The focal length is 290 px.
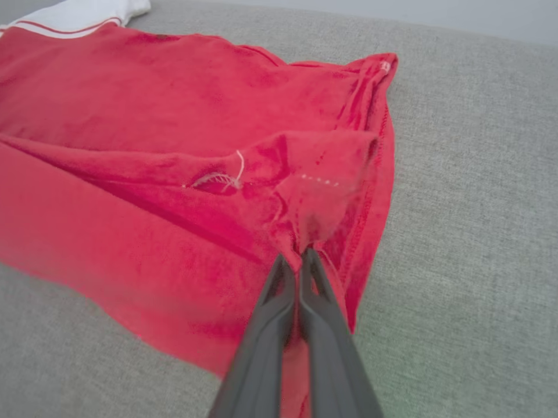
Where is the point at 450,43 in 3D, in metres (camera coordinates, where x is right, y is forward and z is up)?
(0.141, 0.224, 0.136)

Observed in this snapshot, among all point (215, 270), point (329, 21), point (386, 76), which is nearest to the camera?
point (215, 270)

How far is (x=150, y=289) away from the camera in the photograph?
0.491 feet

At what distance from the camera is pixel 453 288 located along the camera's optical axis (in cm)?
14.7

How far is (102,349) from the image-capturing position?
0.165m

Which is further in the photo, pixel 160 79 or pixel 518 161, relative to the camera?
pixel 160 79

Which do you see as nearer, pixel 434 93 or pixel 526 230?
pixel 526 230

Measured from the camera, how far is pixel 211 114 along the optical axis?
0.200 meters

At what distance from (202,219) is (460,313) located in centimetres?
14.5

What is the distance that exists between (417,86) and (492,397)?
0.197m

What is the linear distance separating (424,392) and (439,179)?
118 mm

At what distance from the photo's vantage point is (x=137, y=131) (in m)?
0.202

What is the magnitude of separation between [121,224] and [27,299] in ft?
0.310

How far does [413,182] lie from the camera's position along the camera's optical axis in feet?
0.566

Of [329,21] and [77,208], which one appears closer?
[77,208]

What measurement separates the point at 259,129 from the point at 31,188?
142 millimetres

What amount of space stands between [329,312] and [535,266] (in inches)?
5.73

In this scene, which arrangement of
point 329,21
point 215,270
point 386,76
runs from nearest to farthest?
point 215,270
point 386,76
point 329,21

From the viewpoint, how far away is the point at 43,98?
22.8 cm

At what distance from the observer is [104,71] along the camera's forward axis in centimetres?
23.2

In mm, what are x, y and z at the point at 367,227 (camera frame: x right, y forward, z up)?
(50, 158, -11)

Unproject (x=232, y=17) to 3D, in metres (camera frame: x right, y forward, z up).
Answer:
(-0.045, 0.275, 0.188)

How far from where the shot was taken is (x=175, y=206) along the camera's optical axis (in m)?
0.164
